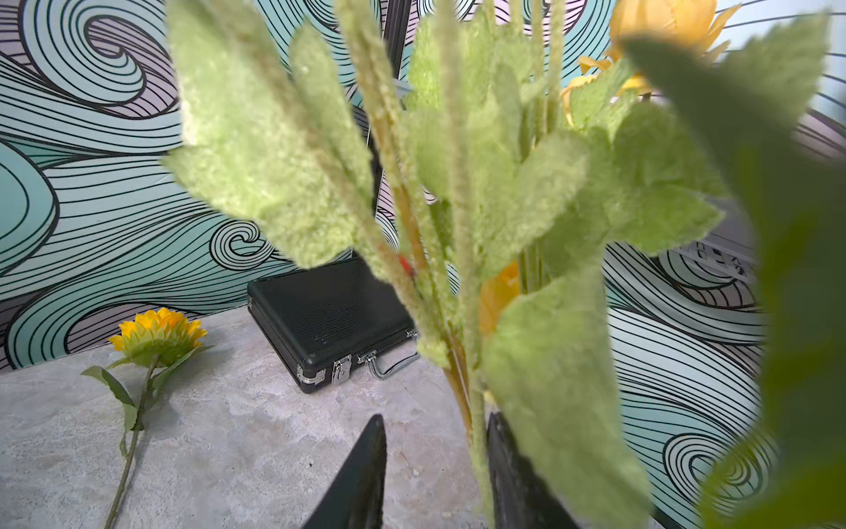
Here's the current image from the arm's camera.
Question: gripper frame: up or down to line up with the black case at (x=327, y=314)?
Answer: down

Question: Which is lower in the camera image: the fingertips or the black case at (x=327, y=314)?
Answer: the fingertips

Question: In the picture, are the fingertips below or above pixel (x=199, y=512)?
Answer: above

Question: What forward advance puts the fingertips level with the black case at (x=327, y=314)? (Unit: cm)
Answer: 33.6 cm

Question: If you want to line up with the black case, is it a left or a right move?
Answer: left

